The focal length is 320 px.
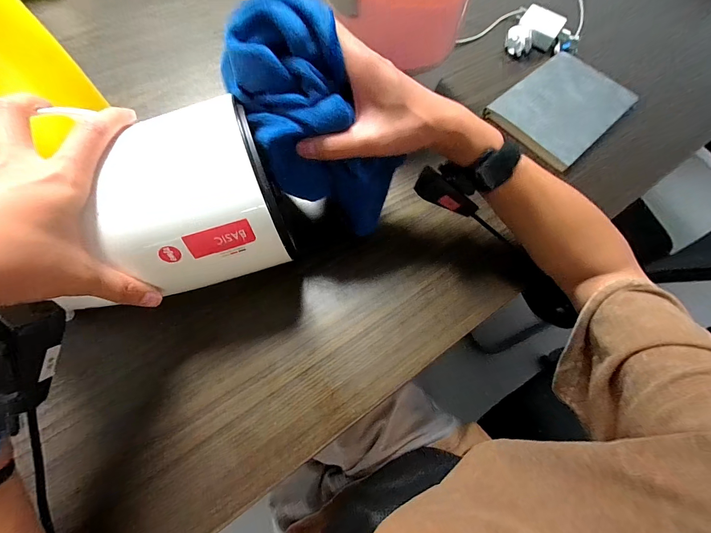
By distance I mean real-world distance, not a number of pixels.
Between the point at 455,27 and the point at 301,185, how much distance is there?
289 millimetres

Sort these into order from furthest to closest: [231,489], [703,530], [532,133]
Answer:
[532,133] → [231,489] → [703,530]

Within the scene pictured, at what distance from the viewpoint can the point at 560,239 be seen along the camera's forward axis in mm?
313

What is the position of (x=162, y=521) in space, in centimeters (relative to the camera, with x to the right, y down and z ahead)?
(-16.3, 21.5, 26.6)

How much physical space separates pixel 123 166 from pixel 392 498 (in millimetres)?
464

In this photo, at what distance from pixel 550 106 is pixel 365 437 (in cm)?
55.0

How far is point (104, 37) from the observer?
0.499 m

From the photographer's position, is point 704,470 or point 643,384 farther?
point 643,384

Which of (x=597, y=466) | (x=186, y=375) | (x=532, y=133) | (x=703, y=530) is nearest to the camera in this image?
(x=703, y=530)

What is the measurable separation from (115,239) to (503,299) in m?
0.381

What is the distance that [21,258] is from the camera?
0.172 metres

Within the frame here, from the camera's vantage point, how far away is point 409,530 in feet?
1.117

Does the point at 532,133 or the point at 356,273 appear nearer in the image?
the point at 356,273

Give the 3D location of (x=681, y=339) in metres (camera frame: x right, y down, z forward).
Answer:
(0.233, 0.052, 0.225)

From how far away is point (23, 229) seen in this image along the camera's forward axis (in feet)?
0.570

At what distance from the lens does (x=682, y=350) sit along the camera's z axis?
21.8cm

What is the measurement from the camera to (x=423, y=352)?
338 millimetres

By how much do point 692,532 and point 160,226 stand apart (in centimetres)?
37.8

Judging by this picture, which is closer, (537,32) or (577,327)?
(577,327)

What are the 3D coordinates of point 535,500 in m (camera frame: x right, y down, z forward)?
(0.149, 0.195, 0.262)

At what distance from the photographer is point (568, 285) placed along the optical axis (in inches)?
13.44

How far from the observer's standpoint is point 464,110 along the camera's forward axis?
0.912 ft

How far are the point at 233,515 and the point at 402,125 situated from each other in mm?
362
